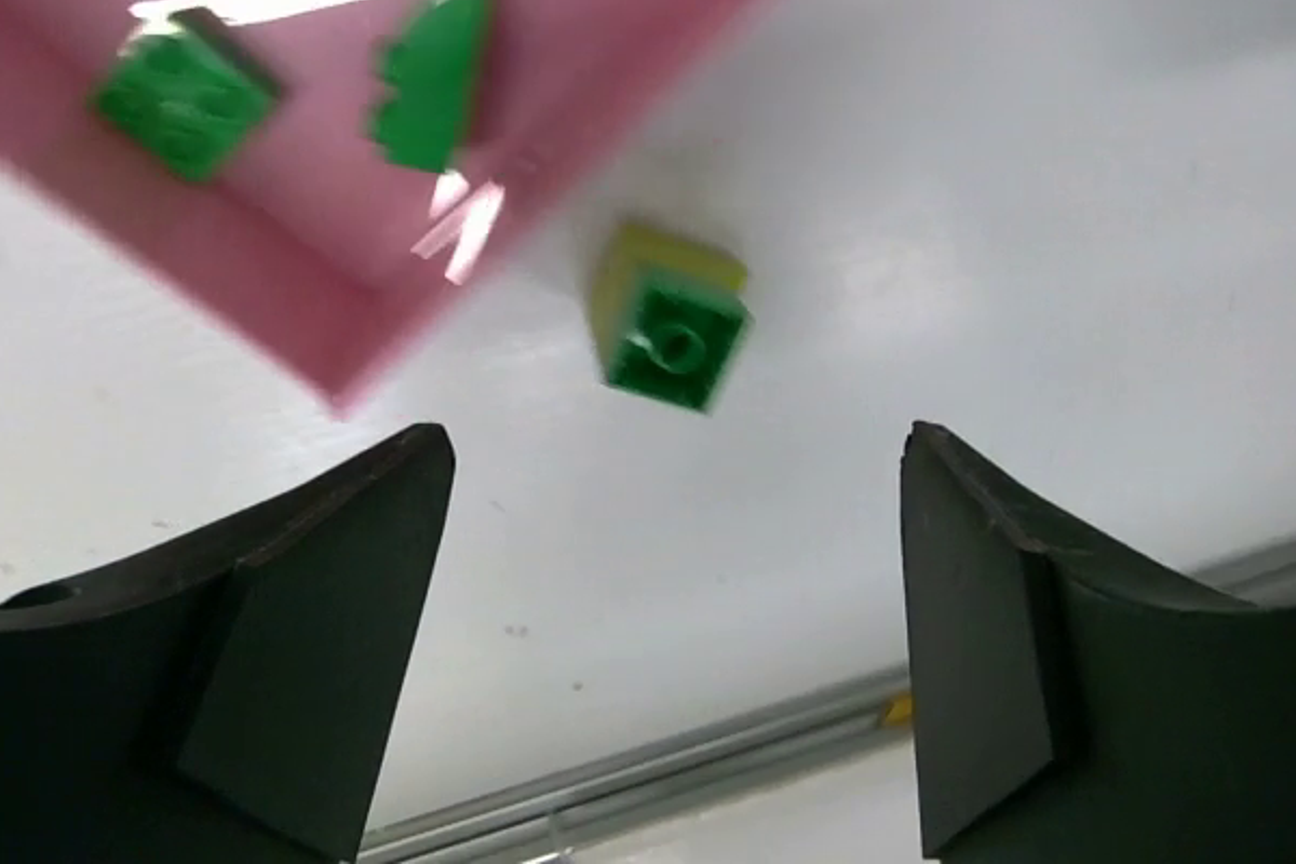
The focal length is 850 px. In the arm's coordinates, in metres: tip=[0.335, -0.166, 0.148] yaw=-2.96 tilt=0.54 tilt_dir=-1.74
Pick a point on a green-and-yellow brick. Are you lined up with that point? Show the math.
Green-and-yellow brick: pixel (668, 320)
Where the gripper would land: (577, 248)
Gap right in the image ~ 0.019 m
Gap up in the image ~ -0.006 m
Image right, in the arm's axes = (cos(yaw), sin(yaw)) = (cos(-2.96), sin(-2.96)) = (-0.984, -0.181)
Image up, in the arm's axes = (-sin(yaw), cos(yaw)) = (0.181, -0.984)
Move = gap right * image right + gap up * image up = 0.019 * (-0.984, -0.181) + (-0.006) * (0.181, -0.984) = (-0.020, 0.002) m
Target = tip + move = (0.335, -0.166) + (-0.020, 0.002) = (0.315, -0.164) m
Distance to move = sqrt((-0.020)**2 + 0.002**2) = 0.02010 m
Lined up (within 0.02 m)? 0.02010 >= 0.02, so no
